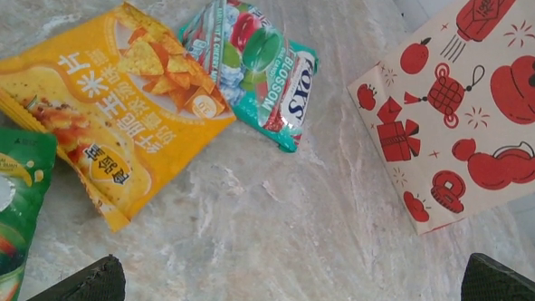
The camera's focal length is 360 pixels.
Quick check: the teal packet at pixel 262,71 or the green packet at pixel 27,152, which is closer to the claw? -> The green packet
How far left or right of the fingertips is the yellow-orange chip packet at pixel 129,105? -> Left by 11.9 centimeters
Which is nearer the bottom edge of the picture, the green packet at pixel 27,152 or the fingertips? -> The fingertips
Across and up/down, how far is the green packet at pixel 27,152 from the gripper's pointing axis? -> Left by 15.5 centimeters, then down by 2.2 centimeters
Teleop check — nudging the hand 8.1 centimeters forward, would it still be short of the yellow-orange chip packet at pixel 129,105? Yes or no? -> Yes
